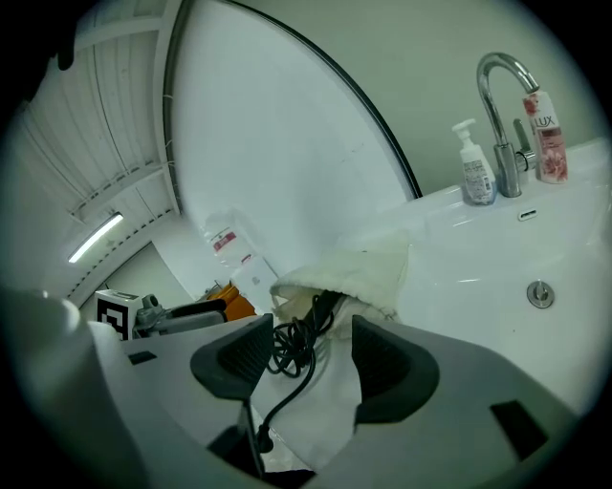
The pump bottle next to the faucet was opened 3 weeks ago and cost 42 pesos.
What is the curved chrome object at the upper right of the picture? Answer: A sink faucet
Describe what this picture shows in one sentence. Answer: A fisheye view past two dark gripper jaws shows a coiled black cable and a pale cloth beside a white sink with a chrome faucet and two bottles.
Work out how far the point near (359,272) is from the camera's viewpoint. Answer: 20.1cm
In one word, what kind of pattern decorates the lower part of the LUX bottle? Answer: Floral
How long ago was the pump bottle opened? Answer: The pump bottle was opened 3 weeks ago.
